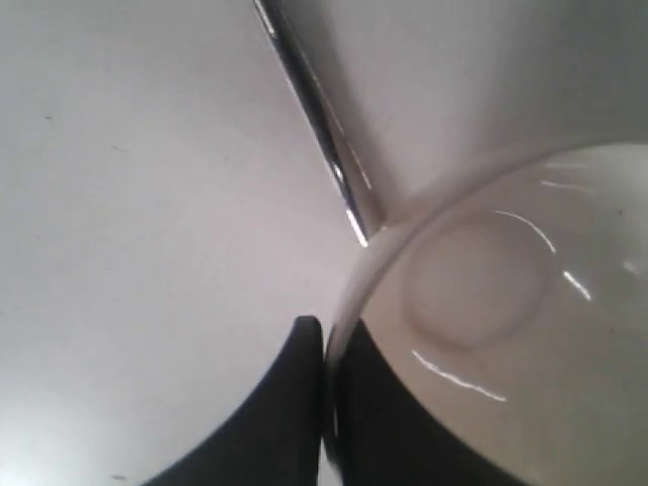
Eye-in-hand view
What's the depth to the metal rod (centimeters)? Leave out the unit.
15.9
